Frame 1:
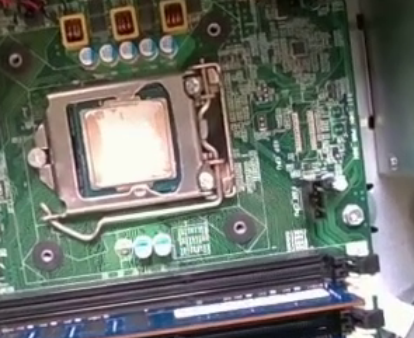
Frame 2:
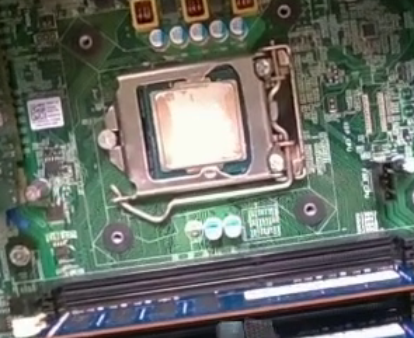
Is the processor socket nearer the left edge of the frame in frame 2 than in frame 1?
No
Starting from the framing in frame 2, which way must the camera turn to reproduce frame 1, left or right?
Right
